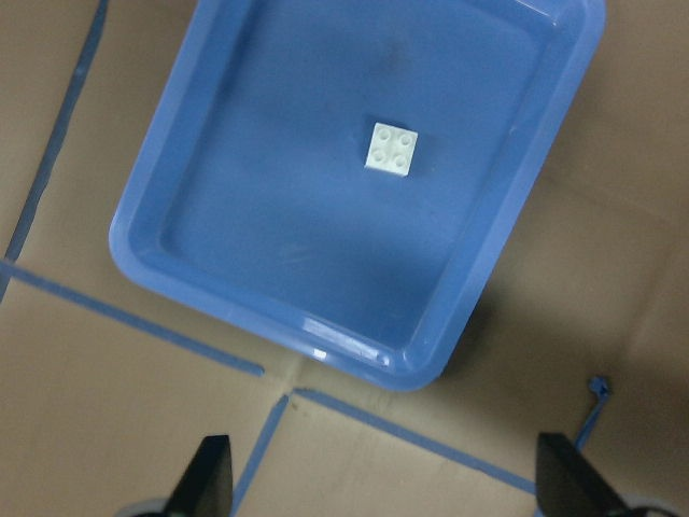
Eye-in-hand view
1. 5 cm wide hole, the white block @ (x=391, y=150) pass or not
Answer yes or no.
Yes.
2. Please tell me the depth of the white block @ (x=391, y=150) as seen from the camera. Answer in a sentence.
The camera is separated from the white block @ (x=391, y=150) by 36.6 cm.
